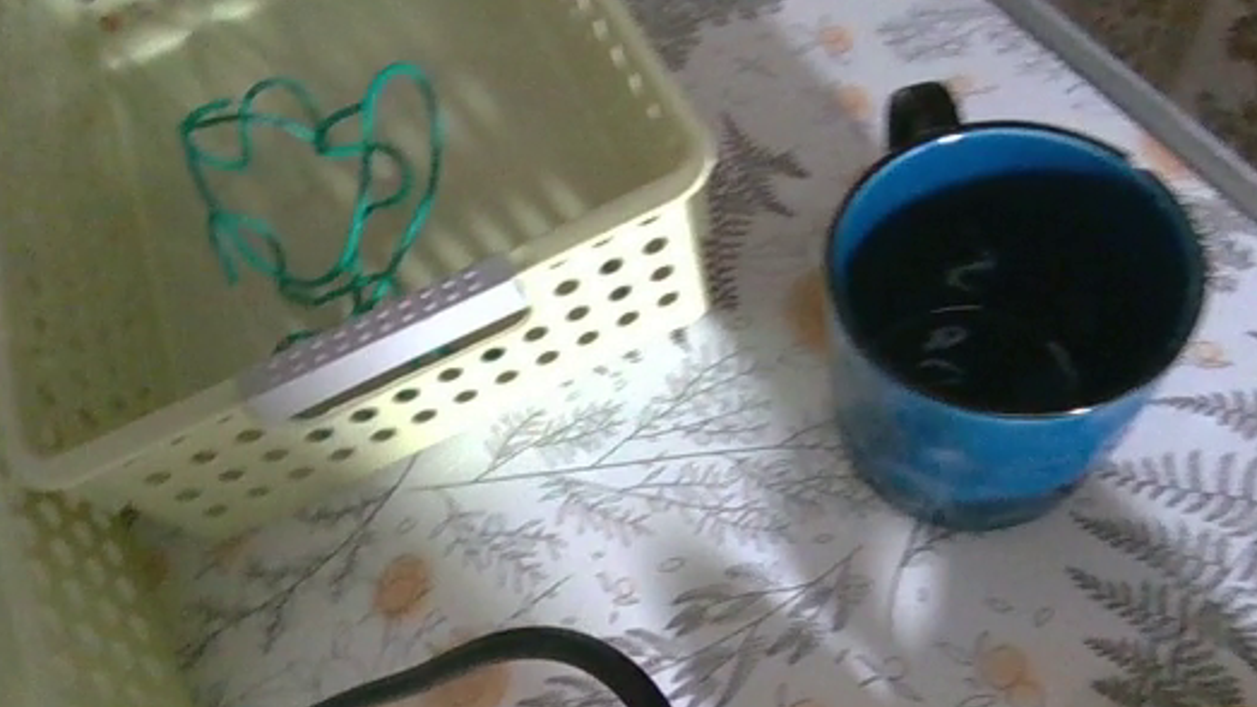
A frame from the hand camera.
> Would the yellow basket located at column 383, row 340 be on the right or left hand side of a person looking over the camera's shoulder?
left
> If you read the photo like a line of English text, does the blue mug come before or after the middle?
after
